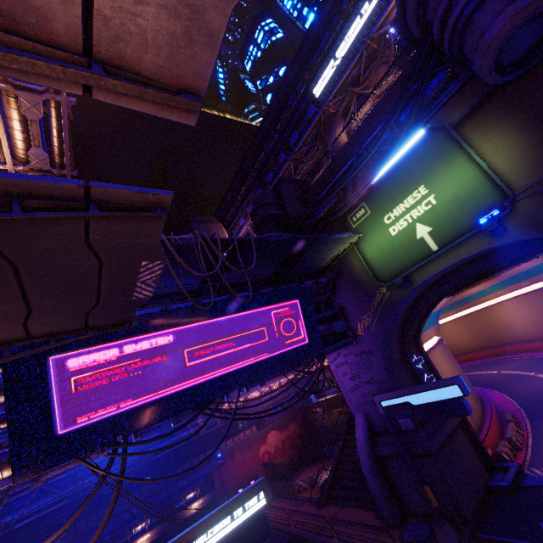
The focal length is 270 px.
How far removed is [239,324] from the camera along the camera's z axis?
13.9 meters

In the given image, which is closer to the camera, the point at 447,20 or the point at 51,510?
the point at 447,20

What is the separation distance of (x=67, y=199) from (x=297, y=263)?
44.2ft

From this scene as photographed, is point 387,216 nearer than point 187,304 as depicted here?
No

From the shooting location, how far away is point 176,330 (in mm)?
12023

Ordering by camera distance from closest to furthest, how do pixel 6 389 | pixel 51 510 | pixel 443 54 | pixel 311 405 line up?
pixel 6 389 → pixel 443 54 → pixel 51 510 → pixel 311 405

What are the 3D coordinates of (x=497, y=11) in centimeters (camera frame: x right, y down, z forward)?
(794, -914, 954)

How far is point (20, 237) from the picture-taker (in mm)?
2941

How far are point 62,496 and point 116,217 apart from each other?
31892 millimetres

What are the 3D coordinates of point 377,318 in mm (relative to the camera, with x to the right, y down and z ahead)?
(6961, 3103, 17891)

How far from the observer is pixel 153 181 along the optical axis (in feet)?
246

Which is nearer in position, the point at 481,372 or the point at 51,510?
the point at 51,510

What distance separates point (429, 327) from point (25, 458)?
86.1 ft

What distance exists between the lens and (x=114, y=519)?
22.9 metres

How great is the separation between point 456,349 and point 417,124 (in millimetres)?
51169

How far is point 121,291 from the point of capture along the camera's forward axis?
4.66m

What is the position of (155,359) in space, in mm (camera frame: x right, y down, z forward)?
(-4805, 3644, 11266)

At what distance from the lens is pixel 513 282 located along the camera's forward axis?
120ft

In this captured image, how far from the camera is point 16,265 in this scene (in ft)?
10.7

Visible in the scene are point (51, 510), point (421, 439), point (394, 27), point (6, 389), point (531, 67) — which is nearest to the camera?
point (6, 389)

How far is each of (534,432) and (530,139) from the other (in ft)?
69.7

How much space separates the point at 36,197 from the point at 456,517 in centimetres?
2149

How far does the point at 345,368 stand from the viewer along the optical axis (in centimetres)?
2038
